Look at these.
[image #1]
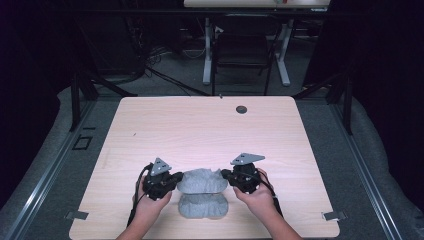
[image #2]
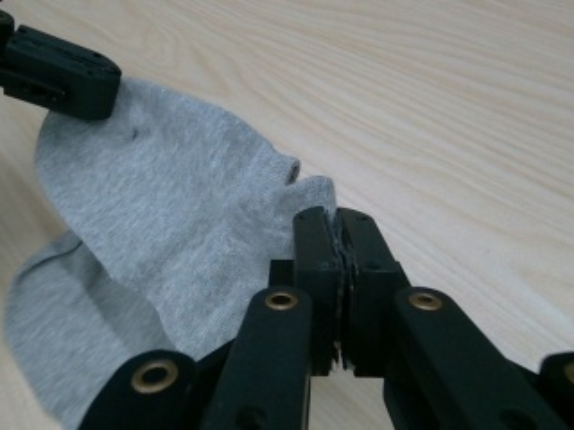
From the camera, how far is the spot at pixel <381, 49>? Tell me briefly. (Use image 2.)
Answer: Around 0.267 m.
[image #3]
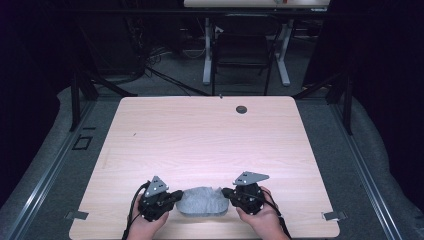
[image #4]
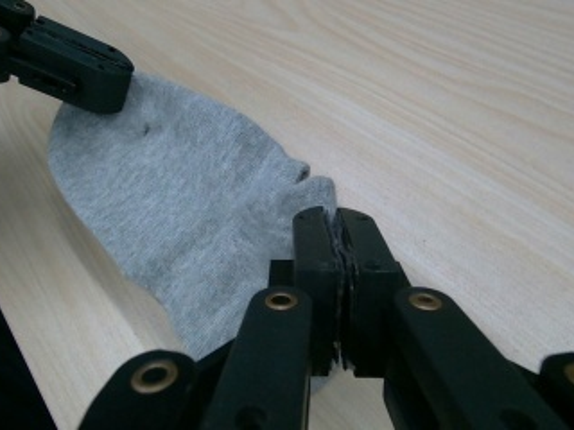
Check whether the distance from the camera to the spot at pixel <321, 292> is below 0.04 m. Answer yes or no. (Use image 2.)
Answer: No
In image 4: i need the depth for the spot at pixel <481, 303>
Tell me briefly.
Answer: 0.154 m or so.
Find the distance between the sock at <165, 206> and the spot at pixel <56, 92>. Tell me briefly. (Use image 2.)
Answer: The distance is about 0.063 m.
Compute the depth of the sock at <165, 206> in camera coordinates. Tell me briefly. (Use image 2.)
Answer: The sock at <165, 206> sits about 0.163 m away.
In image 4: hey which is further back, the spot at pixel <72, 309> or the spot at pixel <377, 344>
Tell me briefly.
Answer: The spot at pixel <72, 309> lies farther out.
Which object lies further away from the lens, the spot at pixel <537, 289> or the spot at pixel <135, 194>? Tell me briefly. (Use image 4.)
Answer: The spot at pixel <135, 194> is further.
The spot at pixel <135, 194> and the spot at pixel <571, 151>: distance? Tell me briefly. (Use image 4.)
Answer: 0.207 m or so.
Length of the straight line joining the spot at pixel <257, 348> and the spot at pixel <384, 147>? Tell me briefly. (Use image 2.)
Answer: Close to 0.182 m.
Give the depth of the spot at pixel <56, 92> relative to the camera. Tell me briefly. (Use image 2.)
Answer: The depth is 0.158 m.
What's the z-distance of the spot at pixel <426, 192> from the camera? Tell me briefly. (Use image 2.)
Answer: It's about 0.200 m away.
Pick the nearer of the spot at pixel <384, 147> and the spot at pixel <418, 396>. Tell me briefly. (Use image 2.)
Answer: Going with the spot at pixel <418, 396>.
